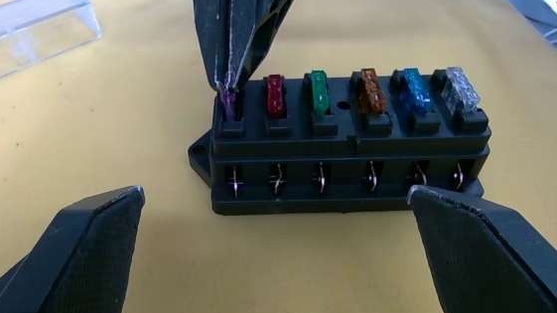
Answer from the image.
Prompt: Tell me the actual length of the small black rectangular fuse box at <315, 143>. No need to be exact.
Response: Maybe 4 in.

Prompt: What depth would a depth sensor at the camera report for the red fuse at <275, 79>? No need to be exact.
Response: 5 in from the camera.

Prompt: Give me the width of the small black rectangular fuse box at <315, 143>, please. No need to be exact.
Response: Looks like 2 in.

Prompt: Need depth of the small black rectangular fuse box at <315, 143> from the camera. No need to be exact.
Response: Approximately 5 in.

